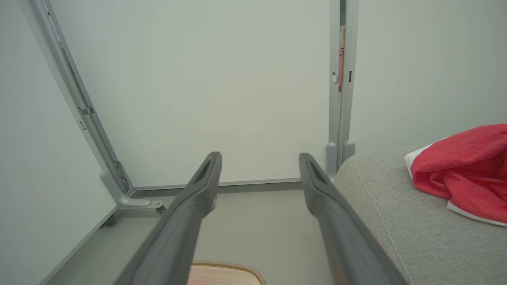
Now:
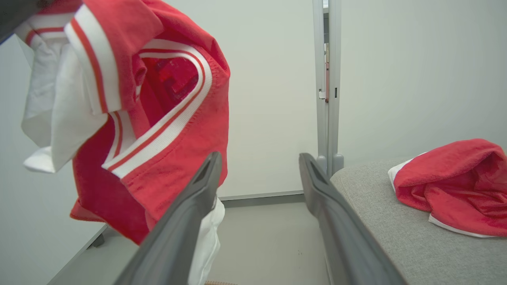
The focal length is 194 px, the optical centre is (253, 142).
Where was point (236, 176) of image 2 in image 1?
[244, 161]
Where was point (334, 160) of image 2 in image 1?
[345, 147]
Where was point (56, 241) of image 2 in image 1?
[70, 220]
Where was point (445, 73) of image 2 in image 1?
[467, 57]
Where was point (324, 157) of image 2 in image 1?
[334, 144]
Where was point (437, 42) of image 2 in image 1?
[461, 24]
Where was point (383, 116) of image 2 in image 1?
[399, 102]
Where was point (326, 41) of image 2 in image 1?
[342, 22]
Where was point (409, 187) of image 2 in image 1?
[428, 172]
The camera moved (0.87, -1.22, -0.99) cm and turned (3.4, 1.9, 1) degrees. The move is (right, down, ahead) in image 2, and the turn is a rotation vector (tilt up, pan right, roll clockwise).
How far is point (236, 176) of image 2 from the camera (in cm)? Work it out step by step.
In image 1: (244, 161)
Lens distortion: small
Corrected for the turn = (244, 161) rotated by (-3.4, -1.9, -1) degrees = (238, 173)
Parallax in y = 173 - 176 = -3 px, too small to triangulate
Depth by eye ≈ 83.7 cm
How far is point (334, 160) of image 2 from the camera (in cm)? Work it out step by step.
In image 1: (345, 147)
Lens distortion: small
Corrected for the turn = (345, 147) rotated by (-3.4, -1.9, -1) degrees = (338, 157)
Parallax in x = 338 - 334 = 4 px, too small to triangulate
Depth by eye ≈ 77.2 cm
